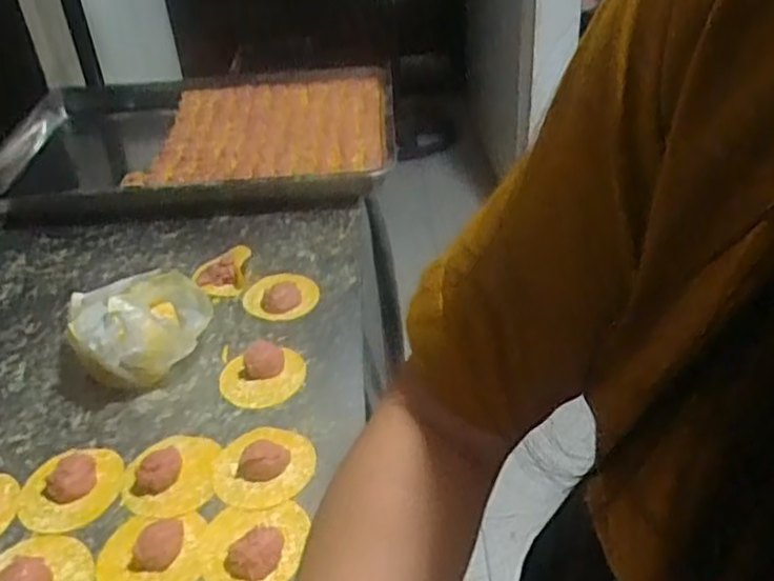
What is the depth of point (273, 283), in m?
0.80
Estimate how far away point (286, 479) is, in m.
0.60
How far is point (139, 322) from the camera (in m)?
0.66
